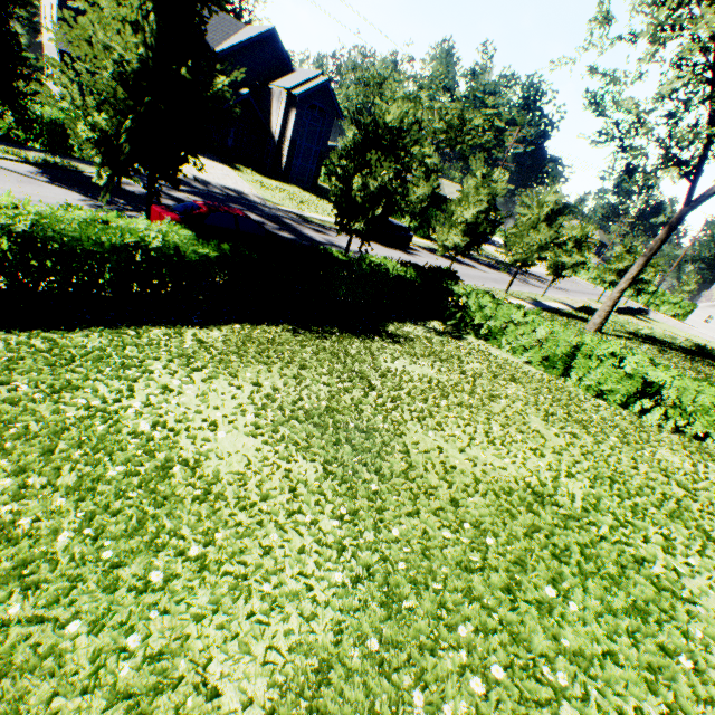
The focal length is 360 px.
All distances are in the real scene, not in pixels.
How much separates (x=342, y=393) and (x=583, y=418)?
19.7 ft

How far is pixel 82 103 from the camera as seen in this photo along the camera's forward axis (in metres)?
7.45

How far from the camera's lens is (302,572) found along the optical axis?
10.5 feet

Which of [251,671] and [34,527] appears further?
[34,527]

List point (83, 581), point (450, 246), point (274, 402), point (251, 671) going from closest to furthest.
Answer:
point (251, 671) < point (83, 581) < point (274, 402) < point (450, 246)

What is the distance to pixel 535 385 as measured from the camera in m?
9.73

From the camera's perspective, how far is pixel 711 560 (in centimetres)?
447

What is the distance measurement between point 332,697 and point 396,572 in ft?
3.80

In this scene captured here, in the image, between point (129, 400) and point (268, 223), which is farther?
point (268, 223)

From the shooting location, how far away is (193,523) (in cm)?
345

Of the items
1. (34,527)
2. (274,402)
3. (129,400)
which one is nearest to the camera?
(34,527)

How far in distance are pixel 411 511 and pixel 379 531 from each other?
507 mm

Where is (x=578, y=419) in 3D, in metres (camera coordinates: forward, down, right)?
(8.37, 1.45, 5.16)

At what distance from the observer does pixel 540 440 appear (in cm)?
683

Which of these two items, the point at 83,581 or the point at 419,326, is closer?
the point at 83,581

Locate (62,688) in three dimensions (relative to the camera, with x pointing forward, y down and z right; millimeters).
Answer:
(2219, 2056, -1834)

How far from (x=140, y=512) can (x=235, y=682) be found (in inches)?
71.1

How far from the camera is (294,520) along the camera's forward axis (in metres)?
3.76

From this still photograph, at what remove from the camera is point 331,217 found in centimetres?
2978

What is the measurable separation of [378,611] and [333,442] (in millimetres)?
2349

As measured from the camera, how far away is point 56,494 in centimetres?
343

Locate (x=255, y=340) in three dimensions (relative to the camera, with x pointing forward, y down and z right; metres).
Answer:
(7.79, -0.38, -2.23)

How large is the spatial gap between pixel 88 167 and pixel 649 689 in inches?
933
